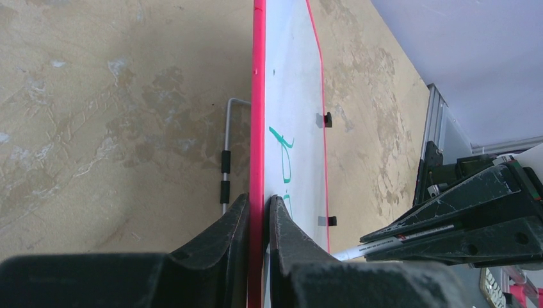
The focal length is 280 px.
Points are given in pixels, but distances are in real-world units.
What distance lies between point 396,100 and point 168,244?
57.6 cm

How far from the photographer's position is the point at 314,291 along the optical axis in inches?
1.25

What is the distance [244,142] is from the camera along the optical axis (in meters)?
0.348

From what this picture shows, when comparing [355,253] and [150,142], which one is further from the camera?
[150,142]

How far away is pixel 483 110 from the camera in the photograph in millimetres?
788

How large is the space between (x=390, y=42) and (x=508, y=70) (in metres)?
0.302

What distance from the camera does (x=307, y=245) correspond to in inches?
3.25

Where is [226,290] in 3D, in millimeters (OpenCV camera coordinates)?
(-12, 34, 69)

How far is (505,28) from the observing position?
1.994 feet

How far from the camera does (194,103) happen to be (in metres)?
0.316

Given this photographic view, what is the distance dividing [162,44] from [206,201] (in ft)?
0.594

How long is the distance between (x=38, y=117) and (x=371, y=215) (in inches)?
18.69

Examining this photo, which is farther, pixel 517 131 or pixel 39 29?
pixel 517 131

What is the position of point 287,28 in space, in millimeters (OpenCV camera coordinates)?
(9, -101, 218)

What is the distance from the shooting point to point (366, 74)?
1.876 feet

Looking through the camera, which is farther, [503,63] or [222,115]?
[503,63]

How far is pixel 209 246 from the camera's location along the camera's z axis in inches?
3.15

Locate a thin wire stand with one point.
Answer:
[226,147]
